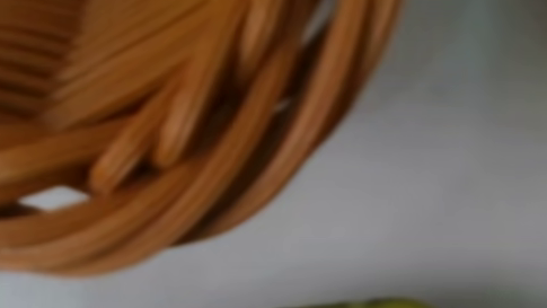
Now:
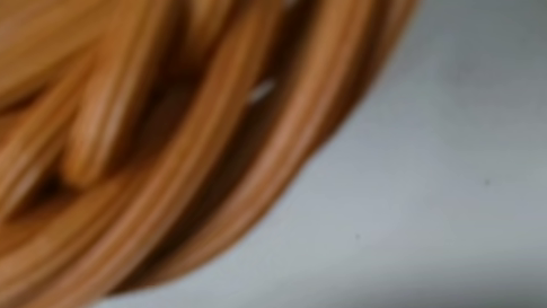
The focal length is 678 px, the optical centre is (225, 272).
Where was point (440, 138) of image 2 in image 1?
[427, 148]
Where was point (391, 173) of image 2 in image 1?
[386, 177]
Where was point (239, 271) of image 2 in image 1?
[258, 257]
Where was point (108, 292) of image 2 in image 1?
[174, 242]
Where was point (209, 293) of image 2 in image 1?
[232, 276]
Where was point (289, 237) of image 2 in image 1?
[300, 229]
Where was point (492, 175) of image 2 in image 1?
[470, 180]
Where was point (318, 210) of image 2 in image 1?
[325, 207]
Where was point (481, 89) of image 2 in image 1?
[460, 108]
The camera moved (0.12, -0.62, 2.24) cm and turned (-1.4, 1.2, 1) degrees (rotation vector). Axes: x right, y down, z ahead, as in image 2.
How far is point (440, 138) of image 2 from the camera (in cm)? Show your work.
Same point in image 1: (427, 148)
Lens distortion: small
With the camera's turn undone = (427, 148) rotated by (1.4, -1.2, -1) degrees = (410, 128)
Parallax in x = 410 - 440 = -30 px
Pixels from centre = 410 - 225 = 185 px
Depth = (focal length · move right - pixels from centre · move ahead) / parallax = (678 · 0.12 - 185 · 2.24) / (-30) = (81.36 - 414.4) / (-30) = -333.04 / (-30) = 11.1 cm
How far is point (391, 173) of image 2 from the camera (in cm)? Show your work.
Same point in image 1: (386, 177)
Lens distortion: small
With the camera's turn undone = (386, 177) rotated by (1.4, -1.2, -1) degrees = (370, 158)
Parallax in x = 370 - 391 = -21 px
Pixels from centre = 370 - 225 = 145 px
Depth = (focal length · move right - pixels from centre · move ahead) / parallax = (678 · 0.12 - 145 · 2.24) / (-21) = (81.36 - 324.8) / (-21) = -243.44 / (-21) = 11.6 cm
